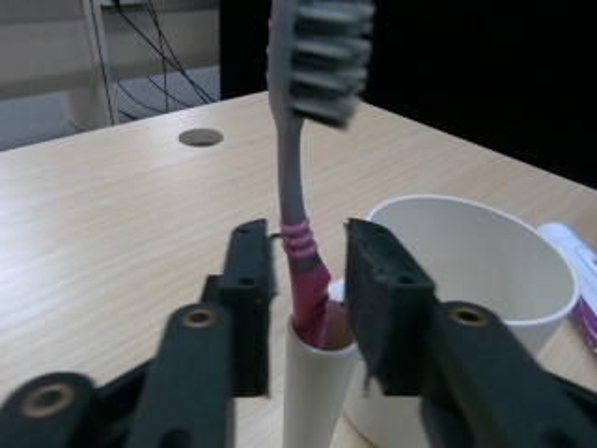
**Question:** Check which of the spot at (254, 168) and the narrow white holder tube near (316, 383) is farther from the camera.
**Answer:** spot at (254, 168)

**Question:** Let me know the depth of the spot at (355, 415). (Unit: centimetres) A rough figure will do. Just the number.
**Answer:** 19

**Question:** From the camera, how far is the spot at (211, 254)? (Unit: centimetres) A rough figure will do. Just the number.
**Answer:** 29

